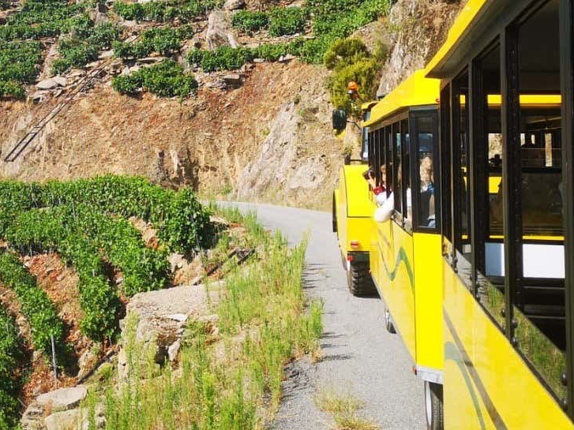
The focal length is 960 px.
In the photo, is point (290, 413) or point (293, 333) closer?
point (290, 413)

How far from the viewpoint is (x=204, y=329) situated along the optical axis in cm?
1252

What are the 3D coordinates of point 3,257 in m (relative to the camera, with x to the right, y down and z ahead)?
(-8.37, 1.26, 27.69)

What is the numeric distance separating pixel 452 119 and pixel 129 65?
4743cm

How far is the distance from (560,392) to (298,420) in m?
5.21

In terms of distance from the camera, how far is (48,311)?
2097 centimetres

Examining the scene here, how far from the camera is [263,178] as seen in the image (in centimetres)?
3800

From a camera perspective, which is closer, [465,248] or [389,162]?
[465,248]

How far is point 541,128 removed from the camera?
6.64 m

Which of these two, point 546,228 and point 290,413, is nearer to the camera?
point 546,228

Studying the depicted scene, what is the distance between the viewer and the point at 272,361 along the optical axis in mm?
9288

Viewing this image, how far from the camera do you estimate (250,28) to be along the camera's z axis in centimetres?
5027

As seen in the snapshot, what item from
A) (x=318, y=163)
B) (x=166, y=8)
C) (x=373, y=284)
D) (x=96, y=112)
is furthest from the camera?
(x=166, y=8)

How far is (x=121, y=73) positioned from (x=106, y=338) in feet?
110

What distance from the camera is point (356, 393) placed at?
854 cm

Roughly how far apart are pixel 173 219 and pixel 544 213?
16405 millimetres

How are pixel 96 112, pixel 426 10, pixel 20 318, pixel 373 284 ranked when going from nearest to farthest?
pixel 373 284 → pixel 20 318 → pixel 426 10 → pixel 96 112

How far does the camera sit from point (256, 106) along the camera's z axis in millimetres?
44169

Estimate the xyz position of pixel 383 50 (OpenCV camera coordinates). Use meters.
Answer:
(3.20, -5.51, 32.59)

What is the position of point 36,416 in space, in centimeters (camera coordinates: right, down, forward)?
(-385, 310, 1446)

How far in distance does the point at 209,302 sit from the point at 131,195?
45.7ft

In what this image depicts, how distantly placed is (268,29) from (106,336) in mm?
33883

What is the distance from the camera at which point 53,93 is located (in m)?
50.4
